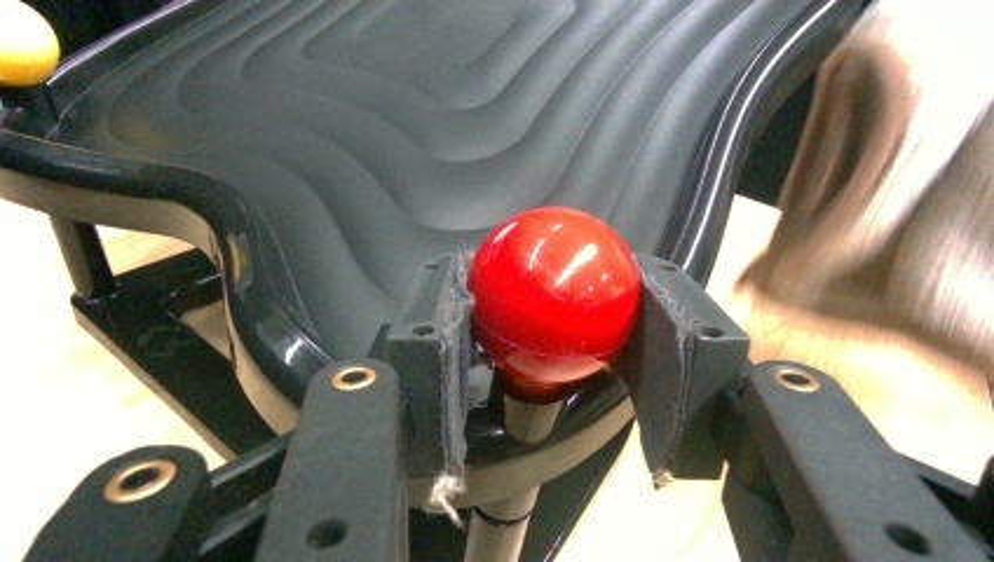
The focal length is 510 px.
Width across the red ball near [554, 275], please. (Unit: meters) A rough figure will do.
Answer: Around 0.03 meters across.
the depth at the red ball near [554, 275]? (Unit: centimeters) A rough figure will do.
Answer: It's about 9 centimeters away.
